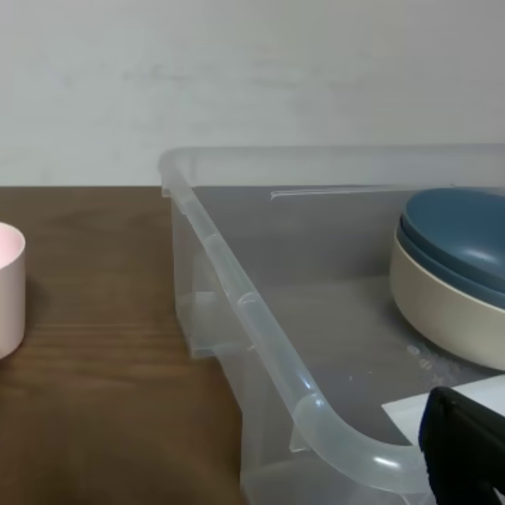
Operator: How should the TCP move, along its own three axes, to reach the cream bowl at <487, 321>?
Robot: right: 20.0 cm / down: 10.6 cm / forward: 18.8 cm
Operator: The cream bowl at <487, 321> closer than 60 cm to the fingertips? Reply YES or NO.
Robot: YES
